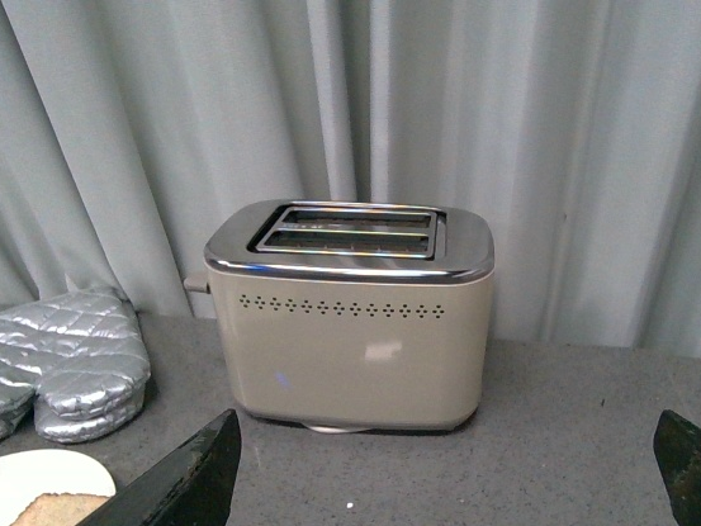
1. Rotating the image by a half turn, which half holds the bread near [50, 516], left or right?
right
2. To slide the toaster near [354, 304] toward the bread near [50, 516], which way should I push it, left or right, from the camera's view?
left
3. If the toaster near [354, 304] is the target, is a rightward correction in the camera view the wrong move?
yes
